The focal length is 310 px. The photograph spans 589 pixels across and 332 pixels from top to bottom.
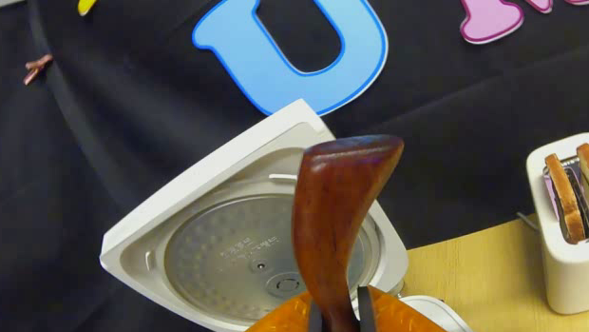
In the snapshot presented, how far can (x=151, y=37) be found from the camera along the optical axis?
0.586m

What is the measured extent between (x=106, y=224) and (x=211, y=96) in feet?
2.110

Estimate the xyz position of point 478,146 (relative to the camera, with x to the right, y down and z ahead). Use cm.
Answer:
(33.9, -3.7, 49.2)

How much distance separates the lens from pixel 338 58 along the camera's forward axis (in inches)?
19.47

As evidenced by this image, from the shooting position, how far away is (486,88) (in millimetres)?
426

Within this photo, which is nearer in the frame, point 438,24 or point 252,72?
point 438,24

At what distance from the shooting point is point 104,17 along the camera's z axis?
58.0cm

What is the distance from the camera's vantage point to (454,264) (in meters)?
0.456

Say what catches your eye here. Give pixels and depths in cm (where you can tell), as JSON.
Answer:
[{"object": "wooden spoon", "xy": [332, 230], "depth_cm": 9.2}, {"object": "raised lid", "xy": [246, 249]}, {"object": "toaster", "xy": [587, 230]}]

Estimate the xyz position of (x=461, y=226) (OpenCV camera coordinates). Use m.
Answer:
(0.366, 0.161, 0.597)

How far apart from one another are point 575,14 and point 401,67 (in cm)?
35.5

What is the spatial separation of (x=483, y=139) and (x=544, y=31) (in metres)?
0.258

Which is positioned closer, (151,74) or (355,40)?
(355,40)

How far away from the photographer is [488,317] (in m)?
0.319

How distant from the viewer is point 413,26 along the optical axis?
1.378ft

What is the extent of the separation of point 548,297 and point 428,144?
0.374 metres

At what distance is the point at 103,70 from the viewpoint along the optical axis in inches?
25.39

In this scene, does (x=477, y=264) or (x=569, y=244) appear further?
(x=477, y=264)
